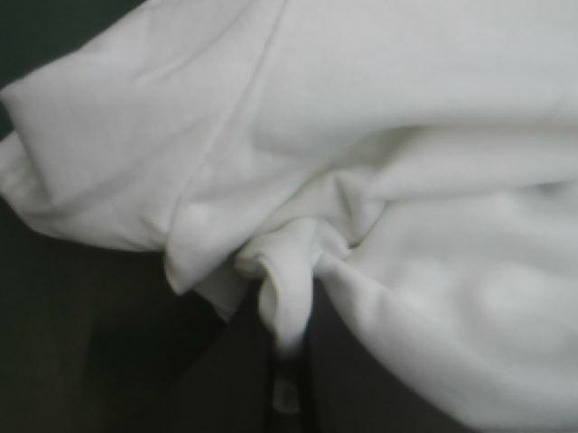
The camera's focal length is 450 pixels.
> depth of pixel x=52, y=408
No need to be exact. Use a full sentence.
The camera is separated from pixel x=52, y=408 by 5 in.
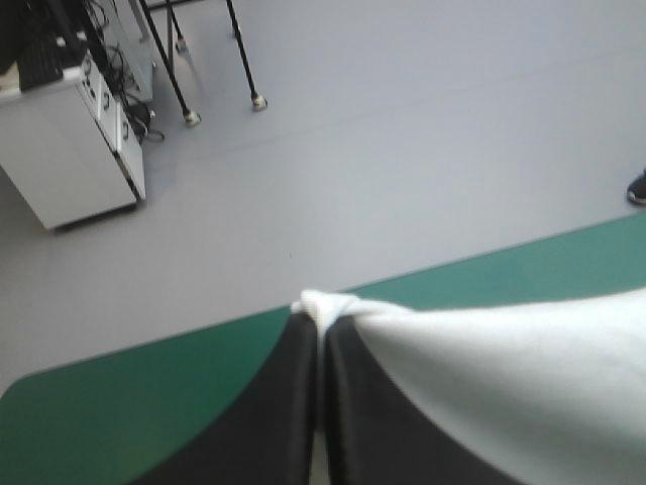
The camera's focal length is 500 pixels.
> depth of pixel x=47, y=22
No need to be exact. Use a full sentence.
The camera is separated from pixel x=47, y=22 by 80 in.
